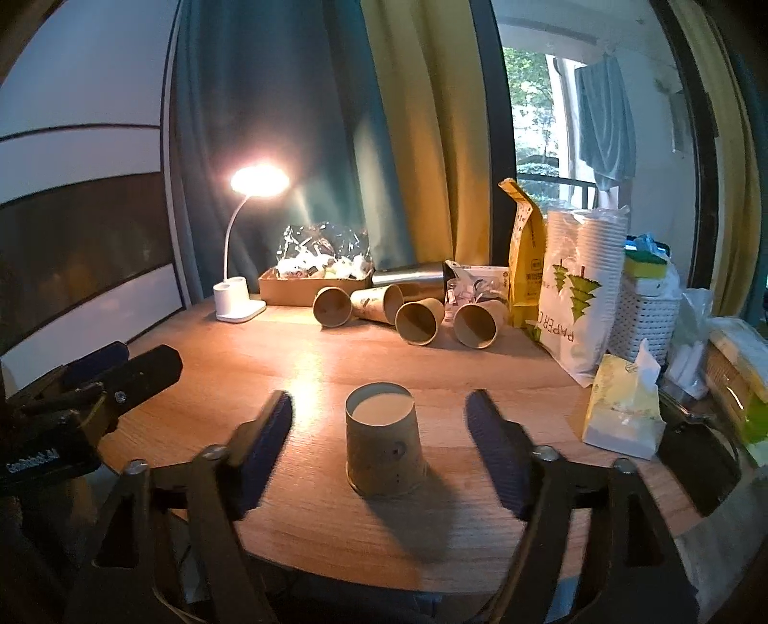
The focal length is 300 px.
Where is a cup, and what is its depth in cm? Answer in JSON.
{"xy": [417, 321], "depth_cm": 49.1}
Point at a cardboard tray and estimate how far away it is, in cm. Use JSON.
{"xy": [276, 291], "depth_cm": 64.2}
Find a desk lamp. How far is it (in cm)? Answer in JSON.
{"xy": [262, 180], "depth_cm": 50.2}
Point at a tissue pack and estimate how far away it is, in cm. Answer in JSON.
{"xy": [622, 421], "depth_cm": 19.4}
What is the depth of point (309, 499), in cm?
21.7
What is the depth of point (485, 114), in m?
0.47
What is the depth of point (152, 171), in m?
0.50
